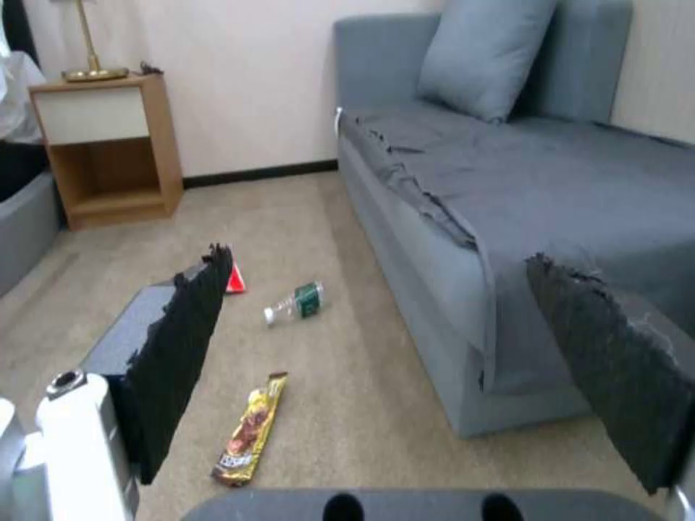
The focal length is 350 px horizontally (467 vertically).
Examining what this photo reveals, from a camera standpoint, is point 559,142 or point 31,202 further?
point 31,202

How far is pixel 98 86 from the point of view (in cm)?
133.3

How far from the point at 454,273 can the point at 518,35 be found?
0.88 metres

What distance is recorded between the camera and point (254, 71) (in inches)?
68.29

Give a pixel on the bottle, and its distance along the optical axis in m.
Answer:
(292,302), 1.022 m

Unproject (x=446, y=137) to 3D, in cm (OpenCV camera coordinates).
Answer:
(28.8, -27.2, 102.9)

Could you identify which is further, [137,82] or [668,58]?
[137,82]

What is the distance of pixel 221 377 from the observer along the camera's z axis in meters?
0.82

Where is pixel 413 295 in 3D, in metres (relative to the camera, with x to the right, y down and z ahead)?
(0.153, 0.060, 0.821)

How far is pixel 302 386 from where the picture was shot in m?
0.79

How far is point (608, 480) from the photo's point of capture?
0.60m

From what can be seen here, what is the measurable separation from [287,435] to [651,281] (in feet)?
2.18

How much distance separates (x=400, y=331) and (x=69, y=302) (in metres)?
1.01

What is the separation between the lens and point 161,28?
5.274 ft

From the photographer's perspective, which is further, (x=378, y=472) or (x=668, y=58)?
(x=668, y=58)

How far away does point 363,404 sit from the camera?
75.0 cm

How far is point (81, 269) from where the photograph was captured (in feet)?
4.01

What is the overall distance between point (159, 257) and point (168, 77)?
30.69 inches
